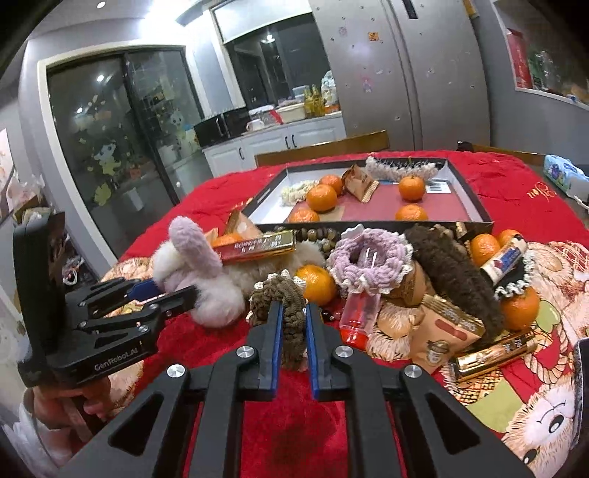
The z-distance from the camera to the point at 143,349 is 4.1 in.
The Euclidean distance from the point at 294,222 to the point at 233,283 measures 3.8 in.
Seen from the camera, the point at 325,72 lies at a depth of 59.2 in.
